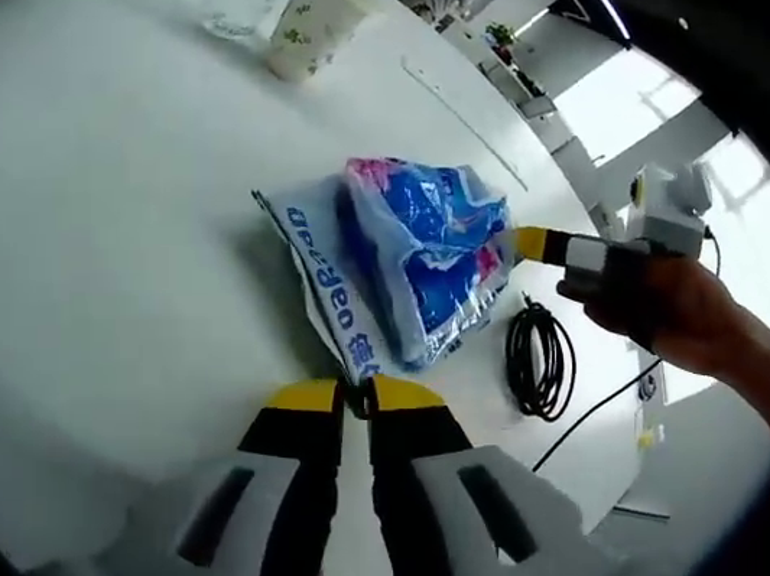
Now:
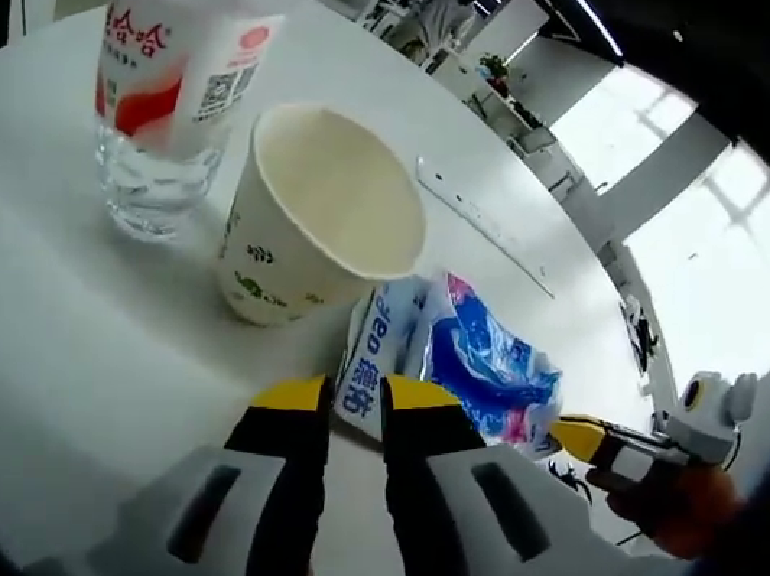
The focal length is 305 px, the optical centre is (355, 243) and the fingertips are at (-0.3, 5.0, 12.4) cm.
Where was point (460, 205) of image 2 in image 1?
[437, 91]
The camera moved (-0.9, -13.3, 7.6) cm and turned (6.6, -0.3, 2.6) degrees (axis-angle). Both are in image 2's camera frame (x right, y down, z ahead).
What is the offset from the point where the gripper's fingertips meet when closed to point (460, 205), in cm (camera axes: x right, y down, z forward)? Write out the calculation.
Match in image 1: (437, 91)
Lens distortion: too large to triangulate
Depth ~ 34.1 cm
Right of the camera ~ 12.2 cm
Down from the camera ~ -4.5 cm
Offset = (right, down, depth) - fingertips = (12.2, -4.5, 34.1) - (-0.3, 5.0, 12.4) = (12.5, -9.5, 21.7) cm
Between the fingers? no
